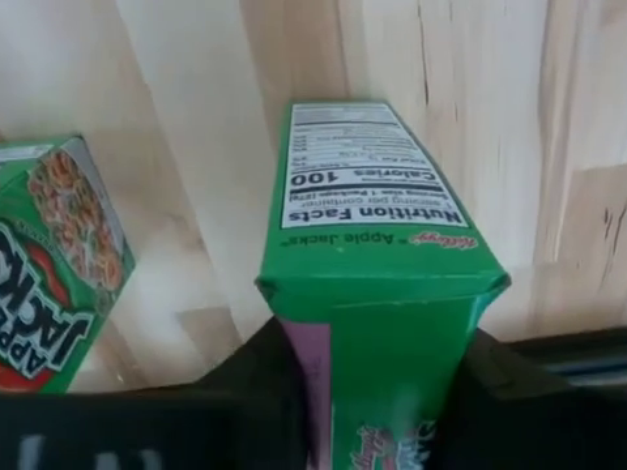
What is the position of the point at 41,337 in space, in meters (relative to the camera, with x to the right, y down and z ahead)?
(-0.091, 0.034, 0.141)

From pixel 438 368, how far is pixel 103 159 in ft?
0.557

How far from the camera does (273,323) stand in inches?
3.27

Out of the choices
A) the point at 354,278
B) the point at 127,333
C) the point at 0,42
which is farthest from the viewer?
the point at 127,333

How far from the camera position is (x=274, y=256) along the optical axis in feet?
0.245

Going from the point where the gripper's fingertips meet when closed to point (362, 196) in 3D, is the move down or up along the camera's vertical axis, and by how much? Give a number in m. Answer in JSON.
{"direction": "up", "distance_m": 0.028}

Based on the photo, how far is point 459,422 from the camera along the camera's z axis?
0.070 meters

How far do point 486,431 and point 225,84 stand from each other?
15.2 centimetres

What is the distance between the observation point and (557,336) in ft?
0.826

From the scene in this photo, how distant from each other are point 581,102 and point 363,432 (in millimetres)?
167

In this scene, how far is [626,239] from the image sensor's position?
215 millimetres

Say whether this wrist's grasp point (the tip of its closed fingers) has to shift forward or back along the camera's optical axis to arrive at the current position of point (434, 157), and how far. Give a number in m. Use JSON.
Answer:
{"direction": "forward", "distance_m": 0.079}

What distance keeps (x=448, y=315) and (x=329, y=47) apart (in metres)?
0.126

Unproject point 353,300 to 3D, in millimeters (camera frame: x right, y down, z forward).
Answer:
(7, 11, 70)

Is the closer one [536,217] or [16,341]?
[16,341]

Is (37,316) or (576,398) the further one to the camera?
(37,316)

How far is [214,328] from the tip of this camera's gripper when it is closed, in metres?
0.156

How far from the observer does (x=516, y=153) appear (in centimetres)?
18.7

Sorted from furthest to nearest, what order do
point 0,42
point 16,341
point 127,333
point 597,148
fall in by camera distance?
1. point 127,333
2. point 597,148
3. point 0,42
4. point 16,341

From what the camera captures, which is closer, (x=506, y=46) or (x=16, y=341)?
(x=16, y=341)

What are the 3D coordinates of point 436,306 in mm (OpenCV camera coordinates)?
(21, 12, 70)

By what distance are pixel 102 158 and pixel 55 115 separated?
24mm

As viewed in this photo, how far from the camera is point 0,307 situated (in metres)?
0.125

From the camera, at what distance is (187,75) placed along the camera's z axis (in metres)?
0.166

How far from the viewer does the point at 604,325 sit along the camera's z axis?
251mm

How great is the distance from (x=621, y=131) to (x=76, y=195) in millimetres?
232

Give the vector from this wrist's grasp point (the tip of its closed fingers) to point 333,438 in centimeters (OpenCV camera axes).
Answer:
(-0.7, 2.0, -2.7)
